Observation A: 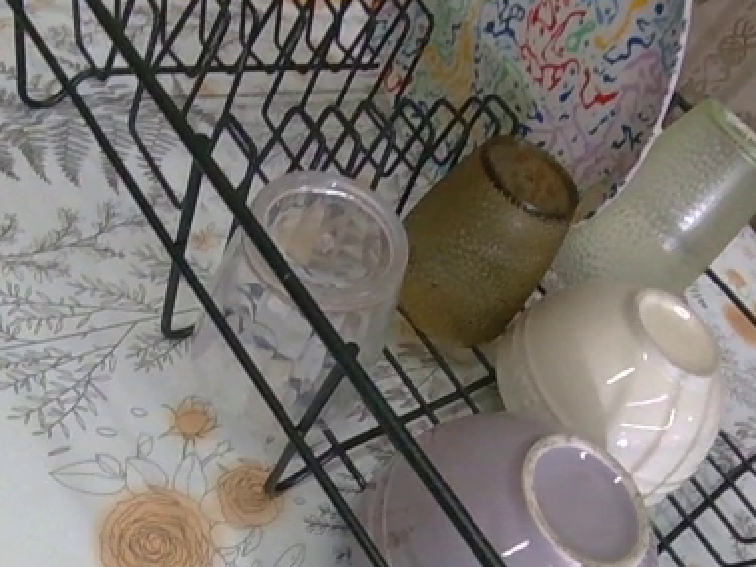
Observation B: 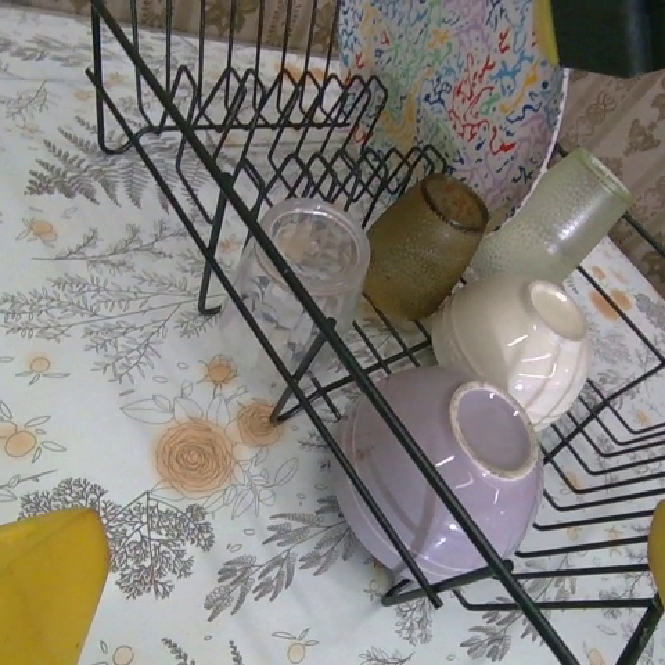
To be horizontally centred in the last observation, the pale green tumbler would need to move left.
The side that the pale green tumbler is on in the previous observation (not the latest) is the right.
